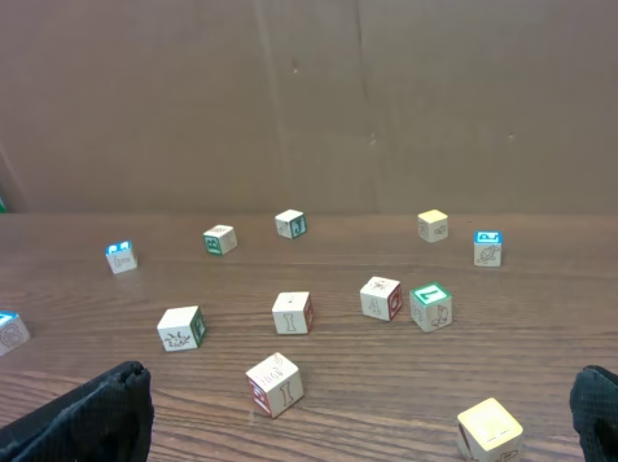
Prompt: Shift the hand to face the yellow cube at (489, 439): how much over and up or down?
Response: Right 69 mm, down 146 mm

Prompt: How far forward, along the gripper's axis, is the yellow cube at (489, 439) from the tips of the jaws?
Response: Approx. 104 mm

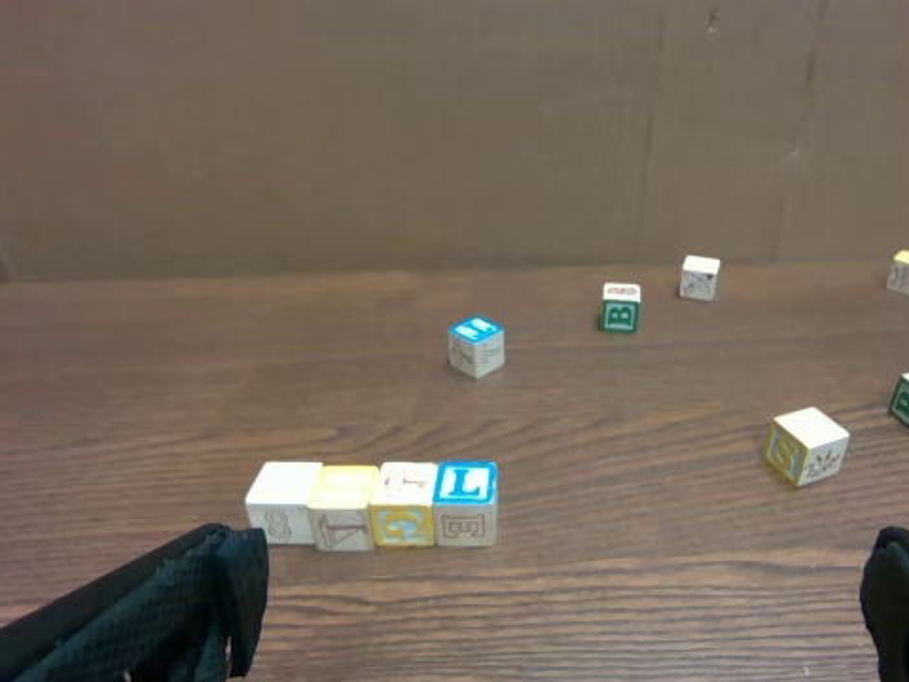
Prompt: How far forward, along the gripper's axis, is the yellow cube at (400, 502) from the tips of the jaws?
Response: Approx. 159 mm

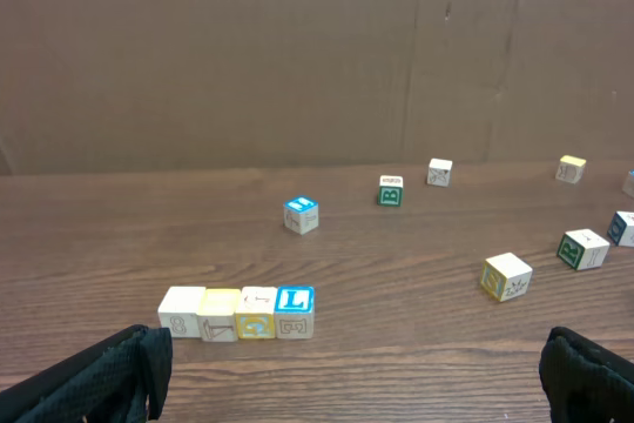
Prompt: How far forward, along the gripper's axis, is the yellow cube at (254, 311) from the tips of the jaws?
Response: Approx. 160 mm

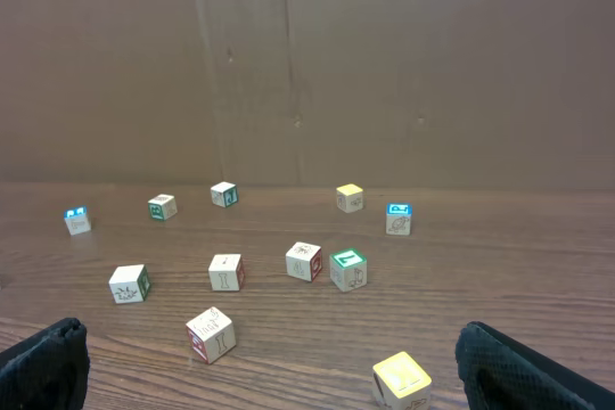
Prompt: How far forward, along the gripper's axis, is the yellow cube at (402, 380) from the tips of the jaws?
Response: Approx. 107 mm

